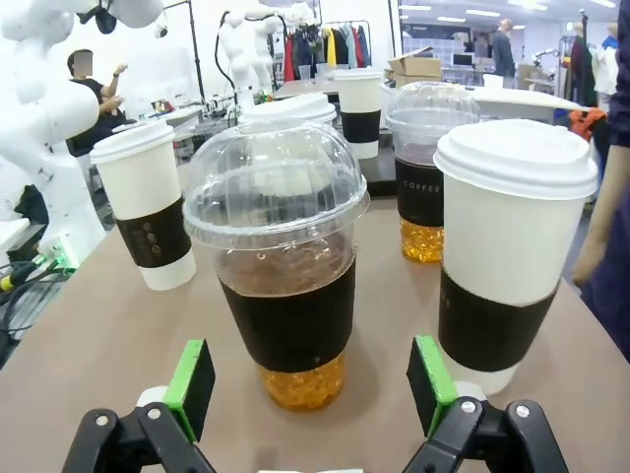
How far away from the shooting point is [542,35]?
164.21 inches

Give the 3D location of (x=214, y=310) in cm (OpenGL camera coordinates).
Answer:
(-9.7, -6.2, -32.6)

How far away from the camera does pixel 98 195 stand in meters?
3.20

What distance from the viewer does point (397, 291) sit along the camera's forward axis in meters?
0.33

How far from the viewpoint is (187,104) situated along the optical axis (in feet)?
7.45

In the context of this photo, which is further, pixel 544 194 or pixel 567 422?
pixel 567 422

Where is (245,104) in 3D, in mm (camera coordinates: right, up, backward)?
(-459, 915, -2175)

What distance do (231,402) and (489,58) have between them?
622.1 centimetres

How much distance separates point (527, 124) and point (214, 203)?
17.4 centimetres

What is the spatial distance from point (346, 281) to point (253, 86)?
93.77 inches

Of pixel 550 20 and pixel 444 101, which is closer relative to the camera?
pixel 444 101

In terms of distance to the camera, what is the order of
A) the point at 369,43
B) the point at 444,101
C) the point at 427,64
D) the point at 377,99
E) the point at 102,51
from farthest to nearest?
1. the point at 369,43
2. the point at 102,51
3. the point at 427,64
4. the point at 377,99
5. the point at 444,101

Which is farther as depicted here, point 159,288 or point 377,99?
point 377,99

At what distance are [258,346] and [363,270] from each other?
0.632 feet

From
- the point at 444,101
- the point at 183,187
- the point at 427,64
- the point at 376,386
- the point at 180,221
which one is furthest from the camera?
the point at 427,64

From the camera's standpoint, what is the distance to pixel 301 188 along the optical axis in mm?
142

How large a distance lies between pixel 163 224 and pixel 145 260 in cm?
4.6

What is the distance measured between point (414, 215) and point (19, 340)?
706mm

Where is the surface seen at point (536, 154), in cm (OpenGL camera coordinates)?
(9.8, 4.0, -13.4)

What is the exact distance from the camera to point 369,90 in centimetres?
58.7

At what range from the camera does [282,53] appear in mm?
3669

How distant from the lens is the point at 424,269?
0.35m

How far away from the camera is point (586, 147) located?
0.14 metres
